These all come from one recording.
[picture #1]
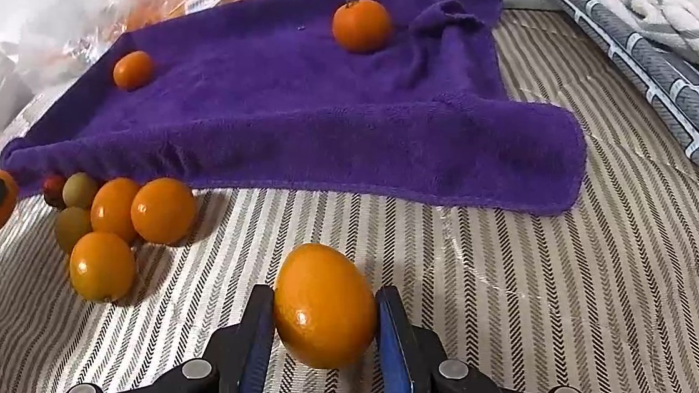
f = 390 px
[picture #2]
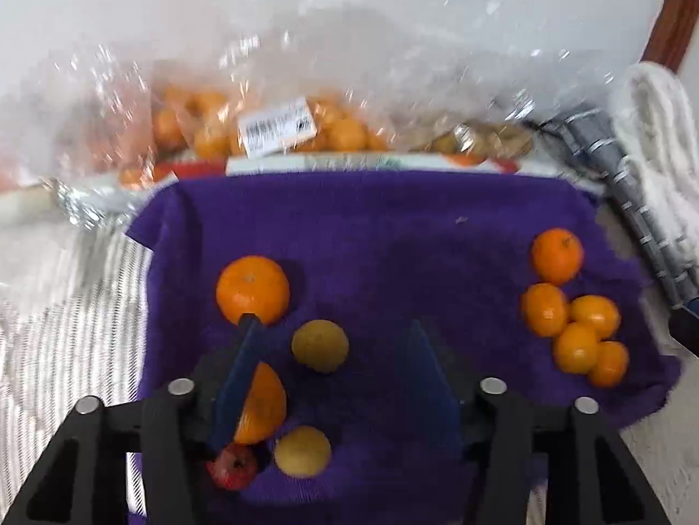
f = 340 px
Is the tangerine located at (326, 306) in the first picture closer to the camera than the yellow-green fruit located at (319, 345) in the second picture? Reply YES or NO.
YES

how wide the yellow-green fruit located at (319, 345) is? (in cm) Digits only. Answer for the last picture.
2.9

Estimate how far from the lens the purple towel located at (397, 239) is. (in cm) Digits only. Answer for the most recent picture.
22.7

